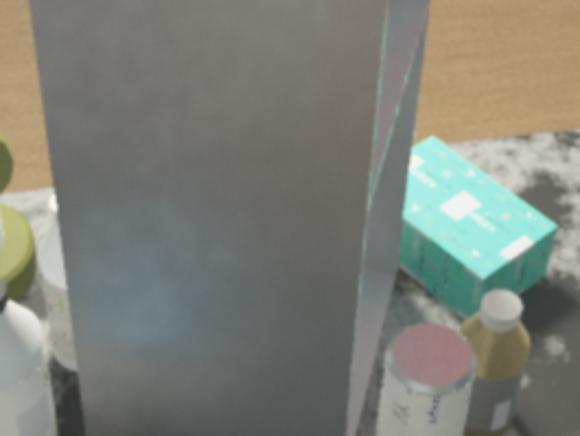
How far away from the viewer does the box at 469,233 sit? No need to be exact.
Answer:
107 centimeters
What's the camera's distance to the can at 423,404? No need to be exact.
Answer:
89 centimeters
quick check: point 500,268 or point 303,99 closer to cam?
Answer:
point 303,99
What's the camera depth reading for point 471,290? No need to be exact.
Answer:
106 centimeters
